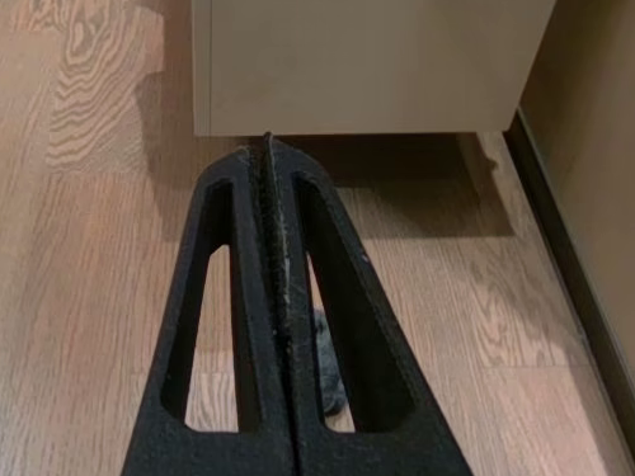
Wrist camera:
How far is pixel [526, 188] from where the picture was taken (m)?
1.107 m.
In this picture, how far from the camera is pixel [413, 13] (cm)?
87.6 cm.
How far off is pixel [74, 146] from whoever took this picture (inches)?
42.6 in.
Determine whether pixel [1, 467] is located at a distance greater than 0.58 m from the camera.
Yes.
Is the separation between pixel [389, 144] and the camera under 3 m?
Yes.
